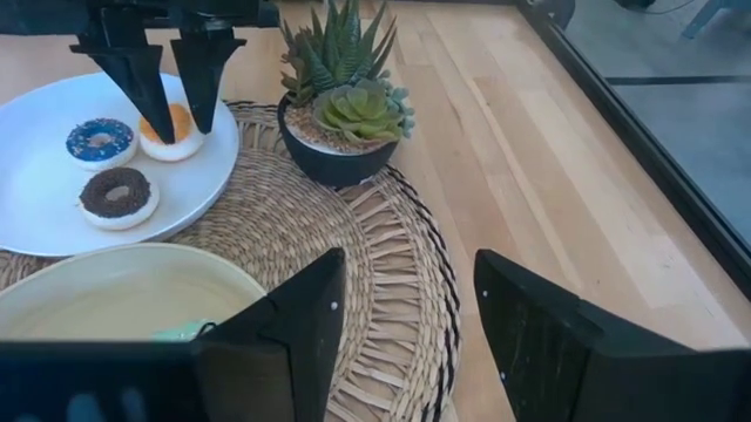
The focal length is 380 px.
For the TCP to aim directly at the blue donut near (100, 138), the required in-plane correction is 9.2in to the left and 0.1in up.
Distance from the claw tips to the plant near (346, 88) is estimated at 8.7in.
Projected onto the approach axis, the distance from the fingertips to the blue donut near (100, 138) comes to 8.2in.
